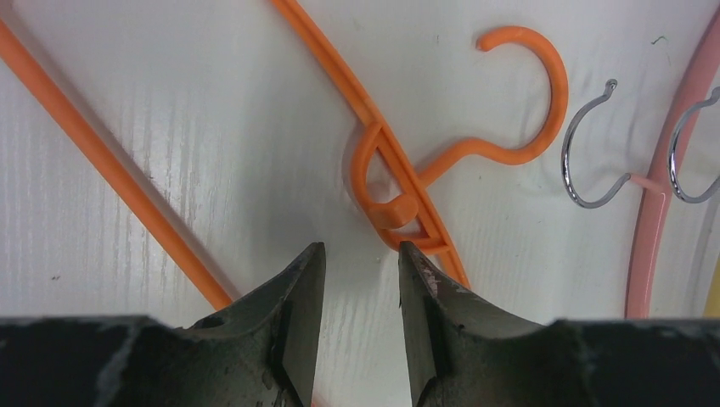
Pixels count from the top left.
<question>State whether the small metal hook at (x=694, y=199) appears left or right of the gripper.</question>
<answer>right</answer>
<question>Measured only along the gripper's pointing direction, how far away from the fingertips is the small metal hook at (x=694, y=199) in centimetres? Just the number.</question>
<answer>3.6</answer>
